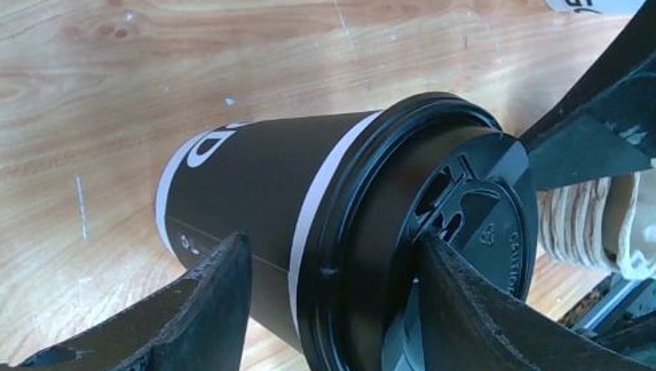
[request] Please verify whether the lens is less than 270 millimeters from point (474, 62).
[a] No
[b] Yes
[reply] a
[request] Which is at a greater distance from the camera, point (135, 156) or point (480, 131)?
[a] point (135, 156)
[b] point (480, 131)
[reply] a
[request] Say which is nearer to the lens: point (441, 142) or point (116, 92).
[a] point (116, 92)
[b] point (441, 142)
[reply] b
